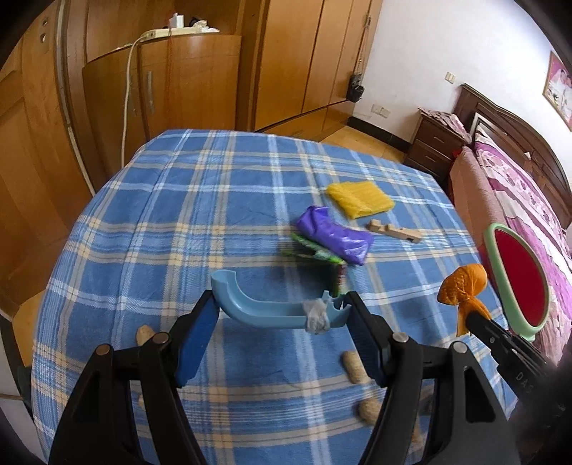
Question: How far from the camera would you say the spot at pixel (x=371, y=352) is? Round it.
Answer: 0.07 m

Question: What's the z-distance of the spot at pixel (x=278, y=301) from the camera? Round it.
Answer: 0.18 m

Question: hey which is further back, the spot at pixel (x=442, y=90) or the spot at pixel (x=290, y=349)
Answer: the spot at pixel (x=442, y=90)

